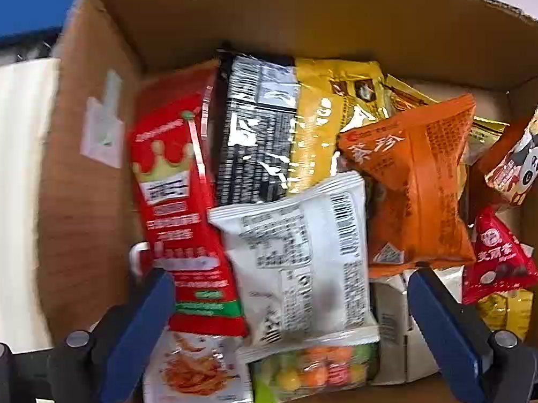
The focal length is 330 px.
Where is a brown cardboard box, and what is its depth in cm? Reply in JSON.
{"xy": [136, 22], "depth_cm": 16.4}
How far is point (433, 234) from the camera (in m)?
0.16
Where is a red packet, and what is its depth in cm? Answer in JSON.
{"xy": [502, 266], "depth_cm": 17.1}
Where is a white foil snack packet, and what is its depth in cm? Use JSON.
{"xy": [297, 251], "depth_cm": 16.3}
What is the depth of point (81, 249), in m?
0.13
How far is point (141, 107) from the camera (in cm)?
19.7
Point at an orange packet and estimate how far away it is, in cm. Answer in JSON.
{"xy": [410, 152], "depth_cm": 15.9}
